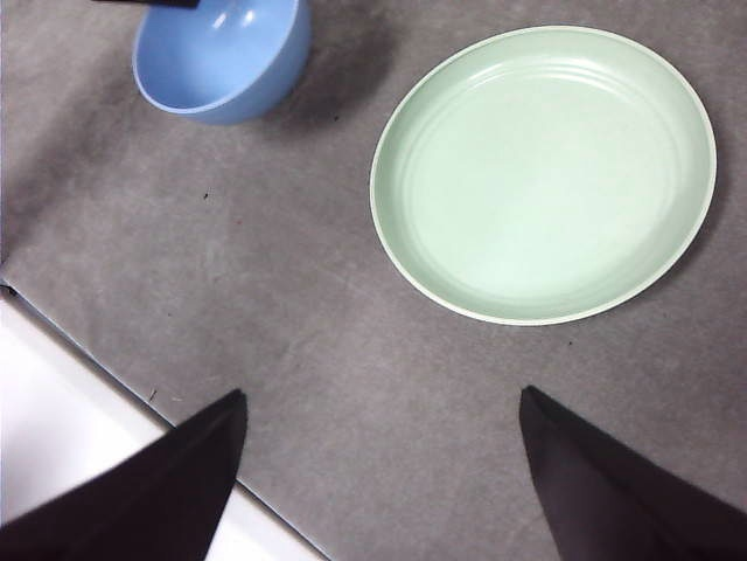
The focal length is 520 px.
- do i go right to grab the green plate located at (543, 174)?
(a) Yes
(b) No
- (a)
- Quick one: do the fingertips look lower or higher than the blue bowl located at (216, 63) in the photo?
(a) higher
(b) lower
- (b)
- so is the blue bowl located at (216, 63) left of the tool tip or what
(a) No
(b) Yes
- (b)
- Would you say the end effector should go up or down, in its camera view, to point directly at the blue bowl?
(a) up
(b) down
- (a)
